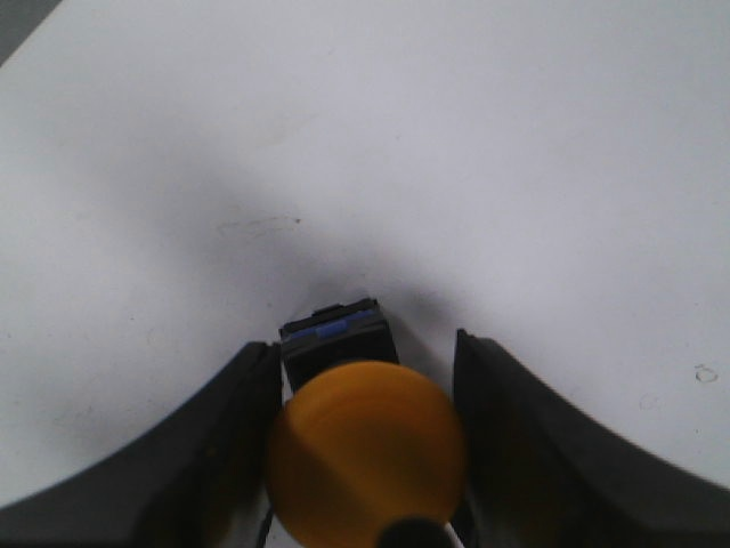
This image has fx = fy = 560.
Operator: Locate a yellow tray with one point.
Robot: No yellow tray in view
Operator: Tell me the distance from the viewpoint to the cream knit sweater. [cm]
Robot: No cream knit sweater visible
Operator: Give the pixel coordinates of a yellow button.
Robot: (365, 458)
